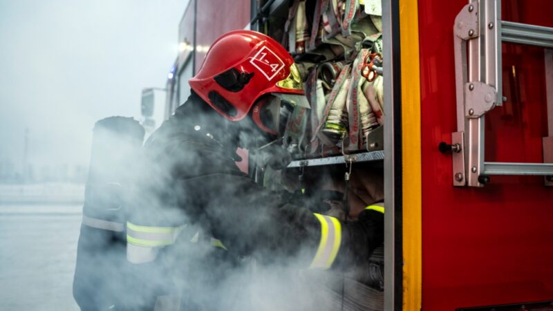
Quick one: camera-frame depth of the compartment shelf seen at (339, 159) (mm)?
It's about 1287 millimetres away.
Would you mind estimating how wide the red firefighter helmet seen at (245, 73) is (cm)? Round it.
22 centimetres or so.
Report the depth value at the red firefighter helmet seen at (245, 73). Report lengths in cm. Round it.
Around 121 centimetres.
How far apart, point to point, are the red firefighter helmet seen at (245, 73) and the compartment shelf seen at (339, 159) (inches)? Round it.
Straight line: 15 inches.
